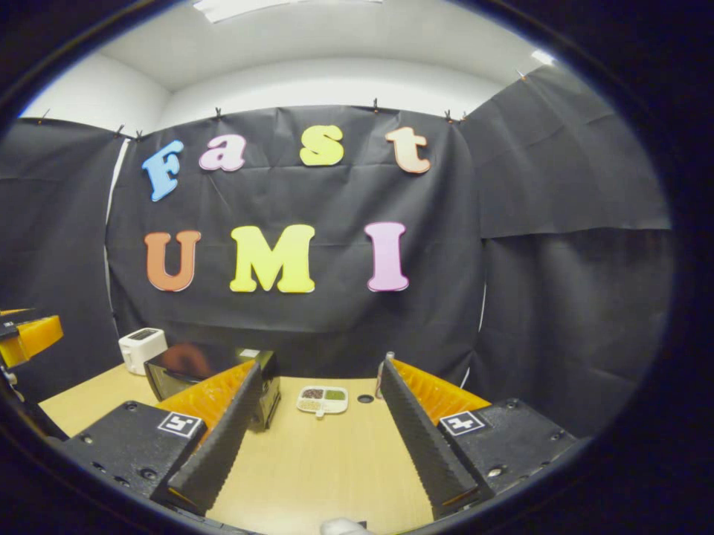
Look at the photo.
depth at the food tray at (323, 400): 0.64 m
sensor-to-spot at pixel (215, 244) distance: 0.83 m
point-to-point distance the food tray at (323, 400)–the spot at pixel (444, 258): 0.74 m
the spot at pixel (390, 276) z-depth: 0.91 m
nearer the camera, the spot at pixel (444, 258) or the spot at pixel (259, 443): The spot at pixel (259, 443)
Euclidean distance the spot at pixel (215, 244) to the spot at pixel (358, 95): 1.10 m
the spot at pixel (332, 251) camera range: 0.90 m
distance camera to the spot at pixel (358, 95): 0.93 m
